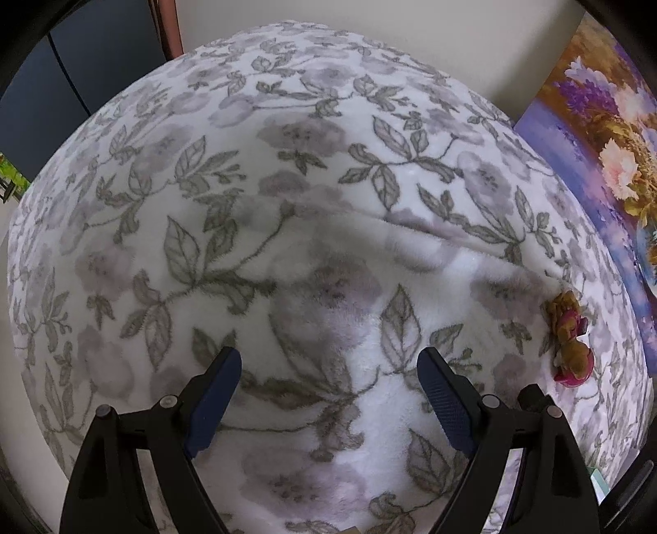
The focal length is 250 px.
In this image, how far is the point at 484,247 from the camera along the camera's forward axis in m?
0.16

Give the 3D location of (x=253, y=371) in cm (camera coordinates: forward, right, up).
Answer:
(12.9, -4.1, -4.9)

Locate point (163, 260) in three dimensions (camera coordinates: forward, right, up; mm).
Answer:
(143, -110, 15)

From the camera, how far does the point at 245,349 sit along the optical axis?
0.435 feet

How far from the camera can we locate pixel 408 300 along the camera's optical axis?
5.81 inches

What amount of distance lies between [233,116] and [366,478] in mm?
303

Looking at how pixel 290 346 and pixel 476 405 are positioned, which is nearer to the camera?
pixel 476 405

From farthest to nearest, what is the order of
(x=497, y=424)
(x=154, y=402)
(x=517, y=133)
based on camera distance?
(x=517, y=133) → (x=154, y=402) → (x=497, y=424)

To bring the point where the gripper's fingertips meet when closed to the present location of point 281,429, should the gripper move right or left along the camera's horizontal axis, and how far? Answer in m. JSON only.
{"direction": "left", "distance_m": 0.025}

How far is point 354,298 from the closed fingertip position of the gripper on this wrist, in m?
0.03

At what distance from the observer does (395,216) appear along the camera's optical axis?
6.45 inches

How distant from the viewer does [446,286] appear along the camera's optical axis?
0.15m

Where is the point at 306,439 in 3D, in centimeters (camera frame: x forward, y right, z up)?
(12.1, -1.2, -8.7)

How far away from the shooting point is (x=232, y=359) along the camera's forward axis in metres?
0.10

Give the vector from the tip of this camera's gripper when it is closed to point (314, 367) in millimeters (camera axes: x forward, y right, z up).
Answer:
(2, -7, -12)

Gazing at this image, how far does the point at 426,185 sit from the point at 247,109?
178mm

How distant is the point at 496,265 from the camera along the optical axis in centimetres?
14.5

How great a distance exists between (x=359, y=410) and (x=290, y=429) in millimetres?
40

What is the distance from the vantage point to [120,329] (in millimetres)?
127

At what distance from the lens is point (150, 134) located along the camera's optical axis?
0.590ft

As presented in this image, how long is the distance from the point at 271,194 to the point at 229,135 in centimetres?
8.3

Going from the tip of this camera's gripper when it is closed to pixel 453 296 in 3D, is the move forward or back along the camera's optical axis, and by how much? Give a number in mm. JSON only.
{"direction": "forward", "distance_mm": 20}

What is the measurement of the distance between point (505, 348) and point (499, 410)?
0.11 metres

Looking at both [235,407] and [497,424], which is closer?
[497,424]

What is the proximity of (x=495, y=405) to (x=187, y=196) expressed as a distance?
0.690 feet

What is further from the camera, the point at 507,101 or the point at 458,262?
the point at 507,101

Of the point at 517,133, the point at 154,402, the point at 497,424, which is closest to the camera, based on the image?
the point at 497,424
